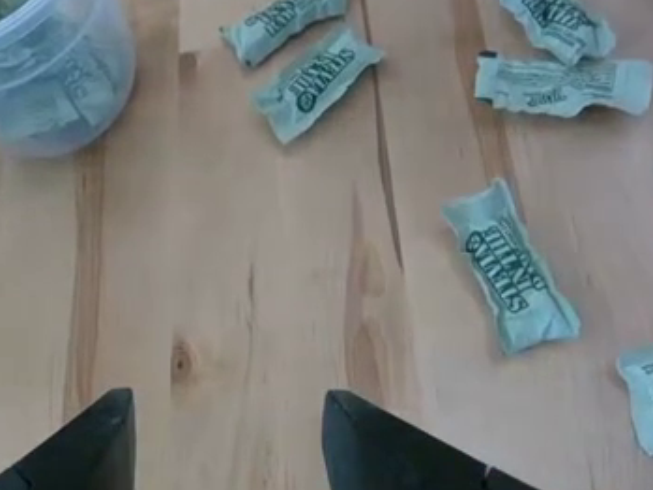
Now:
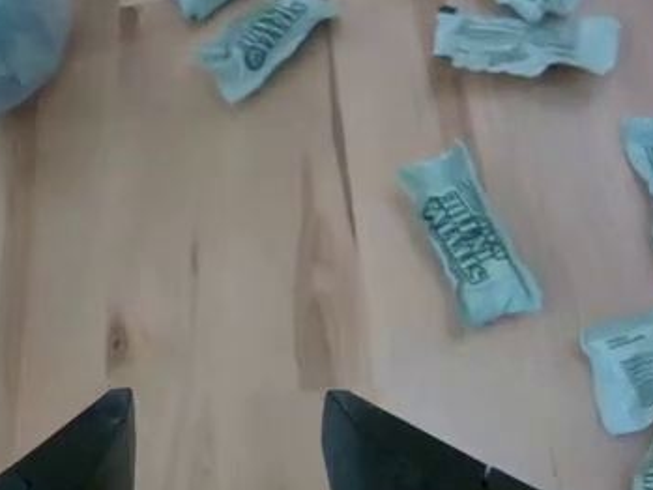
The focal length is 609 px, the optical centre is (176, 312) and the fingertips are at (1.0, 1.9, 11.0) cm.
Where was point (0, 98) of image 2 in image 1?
[71, 138]
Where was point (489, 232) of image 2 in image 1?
[528, 264]
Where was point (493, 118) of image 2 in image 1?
[532, 156]
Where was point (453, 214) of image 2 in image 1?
[494, 247]
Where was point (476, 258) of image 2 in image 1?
[516, 288]
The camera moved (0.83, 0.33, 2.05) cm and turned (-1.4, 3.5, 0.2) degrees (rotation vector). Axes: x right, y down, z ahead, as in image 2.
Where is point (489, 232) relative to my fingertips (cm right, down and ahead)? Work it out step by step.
Match in image 1: (528, 264)
Lens distortion: small
With the camera's turn undone = (528, 264) rotated by (1.4, -3.5, -0.2) degrees = (481, 250)
Parallax in y = 250 - 232 = 18 px
Pixels from centre = 250 - 312 = -62 px
Depth = (focal length * move down - pixels from centre * move ahead) / parallax = (609 * 0.33 - (-62) * 2.05) / 18 = (200.97 - (-127.1)) / 18 = 328.07 / 18 = 18.2 cm
Right of the camera = (x - centre x) * depth / focal length = (489 - 176) * 18.2 / 609 = 9.4 cm
Down from the camera = (y - centre y) * depth / focal length = (232 - 312) * 18.2 / 609 = -2.4 cm
From the fingertips = (right, down, depth) - fingertips = (9.4, -2.4, 18.2) - (1.0, 1.9, 11.0) = (8.4, -4.3, 7.2) cm
Between the fingers? no
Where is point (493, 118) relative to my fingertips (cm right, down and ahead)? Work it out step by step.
Match in image 1: (532, 156)
Lens distortion: small
With the camera's turn undone = (532, 156) rotated by (1.4, -3.5, -0.2) degrees = (485, 144)
Parallax in y = 144 - 118 = 26 px
Pixels from centre = 144 - 312 = -168 px
Depth = (focal length * move down - pixels from centre * move ahead) / parallax = (609 * 0.33 - (-168) * 2.05) / 26 = (200.97 - (-344.4)) / 26 = 545.37 / 26 = 21.0 cm
Right of the camera ~ 11.1 cm
Down from the camera ~ -6.8 cm
From the fingertips = (right, down, depth) - fingertips = (11.1, -6.8, 21.0) - (1.0, 1.9, 11.0) = (10.1, -8.7, 10.0) cm
Between the fingers? no
